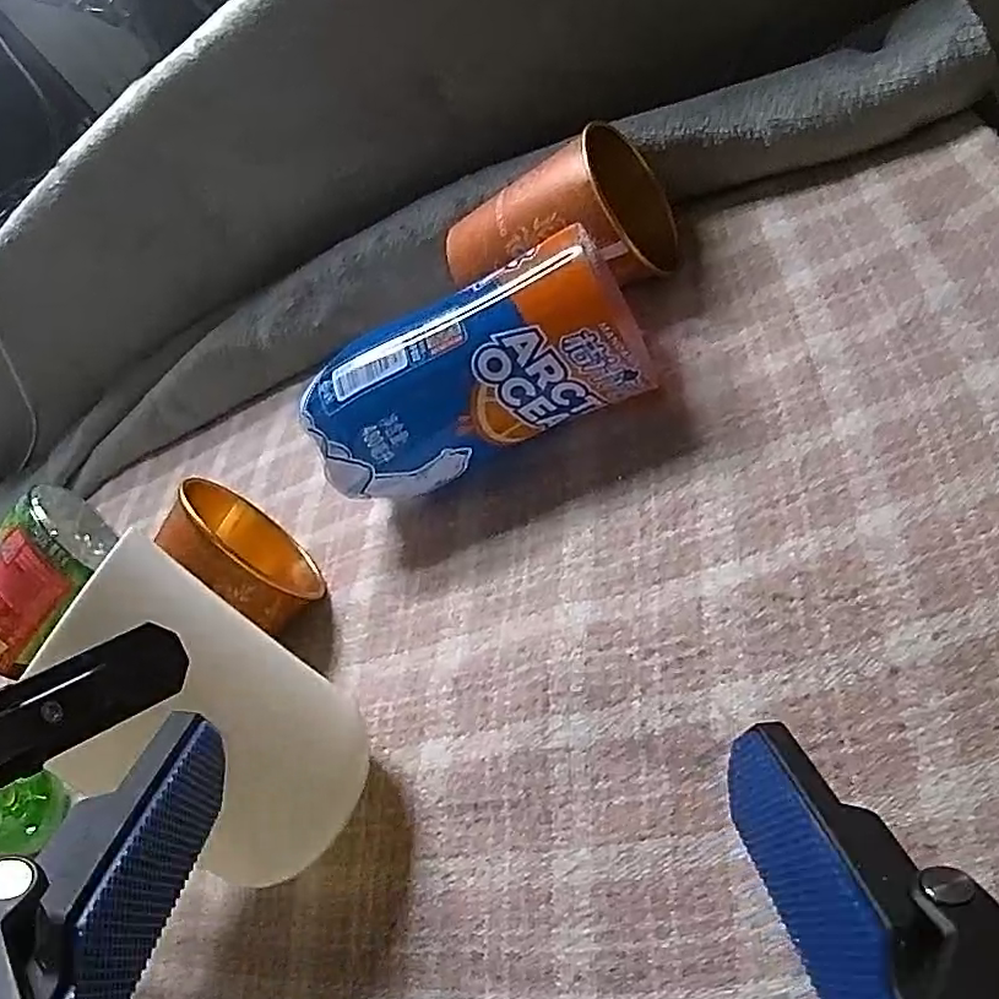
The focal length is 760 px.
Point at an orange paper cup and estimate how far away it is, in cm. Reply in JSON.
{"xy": [258, 585], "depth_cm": 27.3}
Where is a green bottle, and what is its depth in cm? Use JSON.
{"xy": [33, 805], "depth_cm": 31.5}
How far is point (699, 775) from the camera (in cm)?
18.0
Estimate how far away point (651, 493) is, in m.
0.247
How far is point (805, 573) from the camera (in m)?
0.196
